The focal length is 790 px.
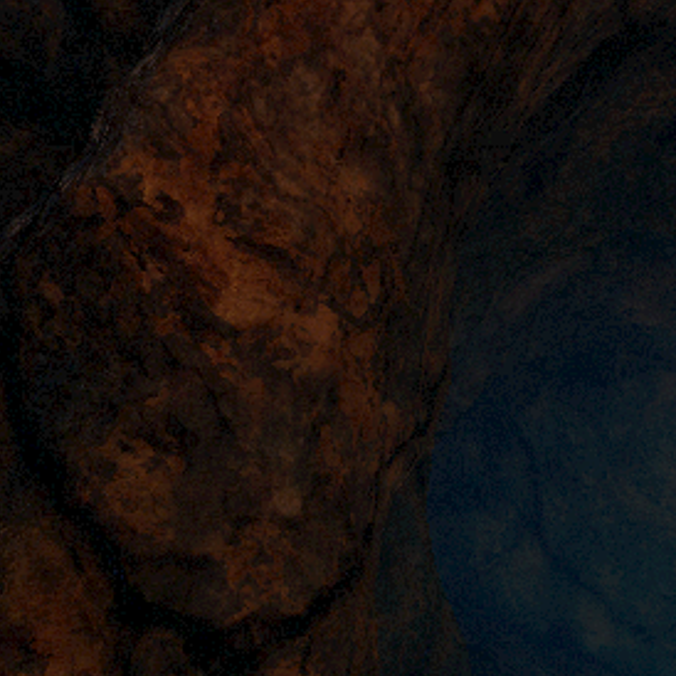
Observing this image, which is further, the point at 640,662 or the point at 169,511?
the point at 640,662

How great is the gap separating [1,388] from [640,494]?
9.64m

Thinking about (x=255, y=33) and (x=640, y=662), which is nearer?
(x=255, y=33)

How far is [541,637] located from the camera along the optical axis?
34.0 ft

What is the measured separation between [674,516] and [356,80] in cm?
972

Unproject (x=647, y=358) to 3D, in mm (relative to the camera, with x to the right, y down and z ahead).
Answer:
(4018, 254, 9768)

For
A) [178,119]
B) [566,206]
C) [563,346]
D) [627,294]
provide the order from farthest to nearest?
1. [563,346]
2. [627,294]
3. [566,206]
4. [178,119]

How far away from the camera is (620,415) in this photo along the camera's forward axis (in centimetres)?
1022

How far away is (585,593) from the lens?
1050 centimetres

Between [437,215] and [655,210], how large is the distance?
171 inches

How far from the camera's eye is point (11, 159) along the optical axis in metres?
3.78

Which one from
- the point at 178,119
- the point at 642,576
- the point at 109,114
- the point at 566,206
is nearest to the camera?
the point at 178,119

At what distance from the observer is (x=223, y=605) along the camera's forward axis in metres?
2.32

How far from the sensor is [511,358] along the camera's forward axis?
880 centimetres

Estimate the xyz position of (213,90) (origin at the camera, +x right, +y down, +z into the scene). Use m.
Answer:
(-0.38, -0.79, 2.52)

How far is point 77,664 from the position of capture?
2.20 m

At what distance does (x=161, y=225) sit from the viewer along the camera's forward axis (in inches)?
97.9

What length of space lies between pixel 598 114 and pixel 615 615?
7.27m

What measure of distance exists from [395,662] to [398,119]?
372 cm

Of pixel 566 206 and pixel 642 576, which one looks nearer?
pixel 566 206

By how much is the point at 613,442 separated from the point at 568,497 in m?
0.97

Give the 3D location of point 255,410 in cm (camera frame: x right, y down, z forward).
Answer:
(-24, 22, 250)

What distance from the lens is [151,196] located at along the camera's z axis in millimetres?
2471
